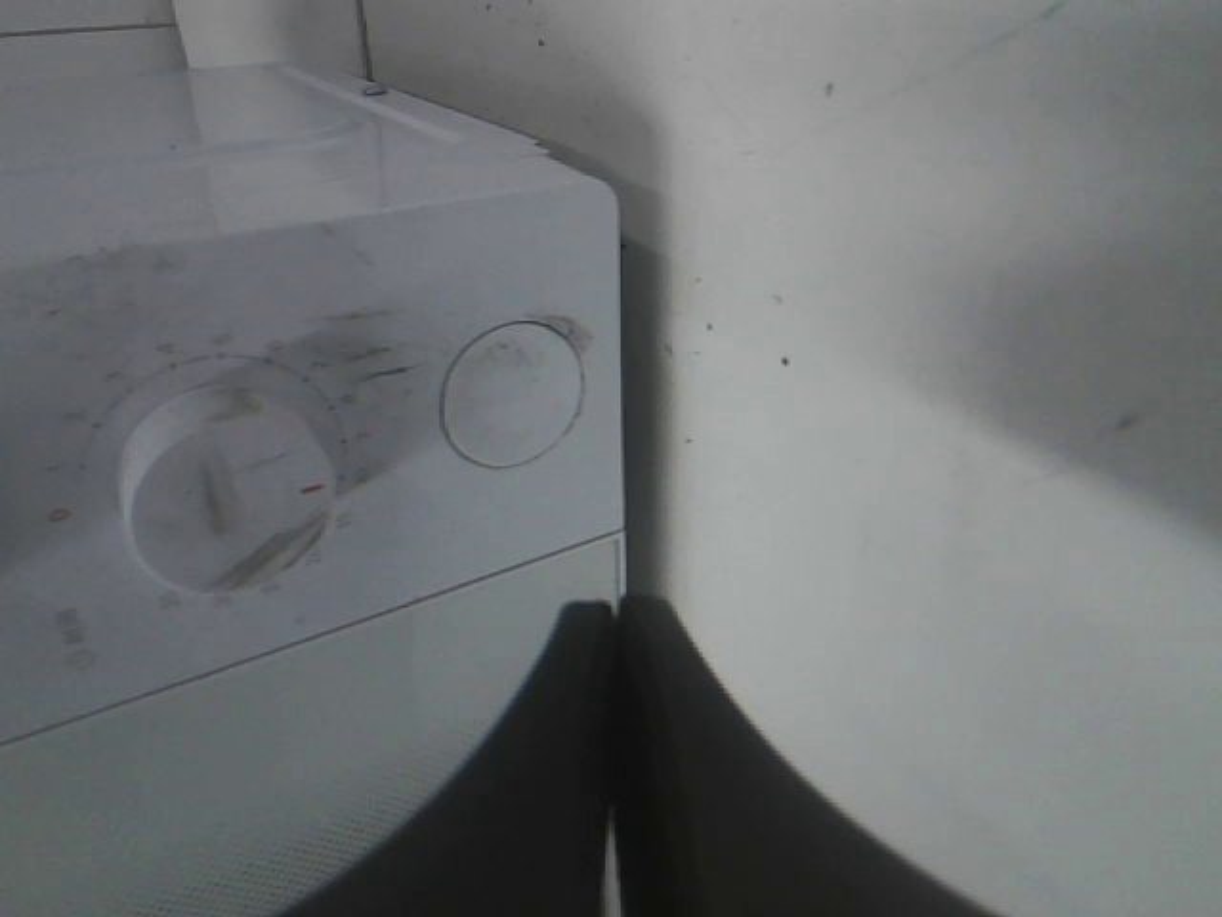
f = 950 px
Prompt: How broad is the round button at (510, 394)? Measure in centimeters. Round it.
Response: 4

